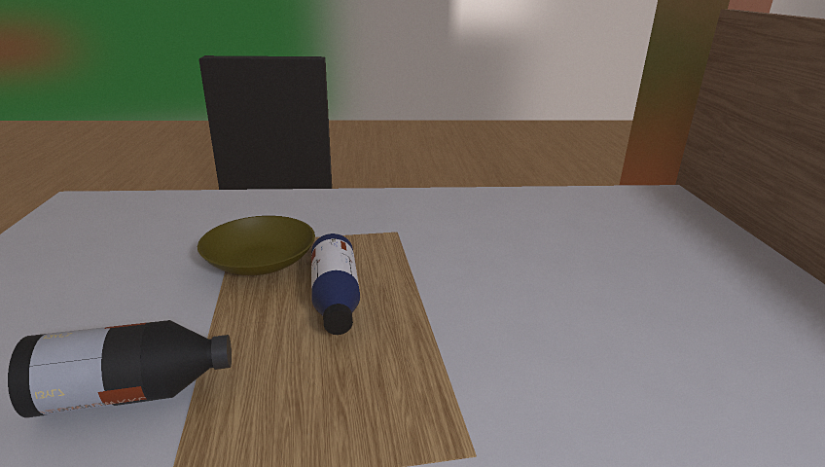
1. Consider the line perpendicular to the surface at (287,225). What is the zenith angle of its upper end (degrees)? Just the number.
54
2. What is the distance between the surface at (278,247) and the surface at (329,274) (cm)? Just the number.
18.4
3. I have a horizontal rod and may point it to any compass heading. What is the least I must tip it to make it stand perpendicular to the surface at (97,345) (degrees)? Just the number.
69
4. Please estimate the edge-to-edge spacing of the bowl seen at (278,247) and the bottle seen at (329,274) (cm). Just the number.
0.5
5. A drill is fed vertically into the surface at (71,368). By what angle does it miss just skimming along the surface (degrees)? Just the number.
41
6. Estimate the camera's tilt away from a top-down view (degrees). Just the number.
64
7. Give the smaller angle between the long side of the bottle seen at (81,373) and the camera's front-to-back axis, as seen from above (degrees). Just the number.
76
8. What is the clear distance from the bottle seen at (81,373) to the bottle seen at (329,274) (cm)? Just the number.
9.0
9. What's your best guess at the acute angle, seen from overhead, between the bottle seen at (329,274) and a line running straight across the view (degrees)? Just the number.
80
